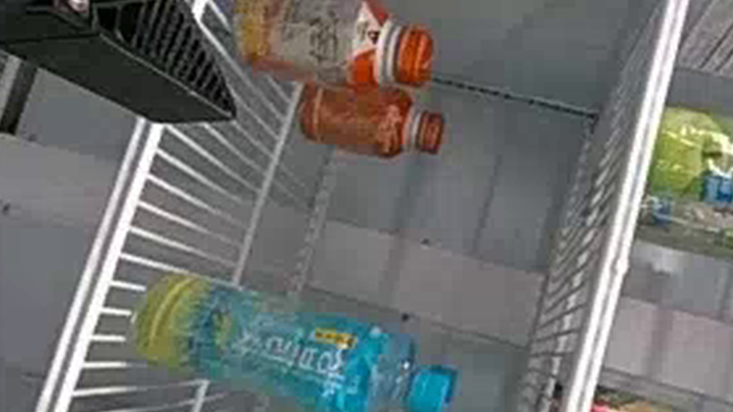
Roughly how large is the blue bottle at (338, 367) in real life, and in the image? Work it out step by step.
True size ≈ 20.7 cm
Opposite edges: (138, 312), (450, 398)
Apparent size = √((450 - 138)² + (398 - 312)²) = 324 px
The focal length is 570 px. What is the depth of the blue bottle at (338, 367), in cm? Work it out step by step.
Distance from the camera = focal length · true size / apparent size = 570 · 20.7 / 324 = 36.4 cm
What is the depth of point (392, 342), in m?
0.371
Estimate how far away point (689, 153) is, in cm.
34.1
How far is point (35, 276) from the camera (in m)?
0.696
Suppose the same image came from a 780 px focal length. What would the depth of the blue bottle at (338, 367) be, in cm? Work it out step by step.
Distance from the camera = focal length · true size / apparent size = 780 · 20.7 / 324 = 49.8 cm
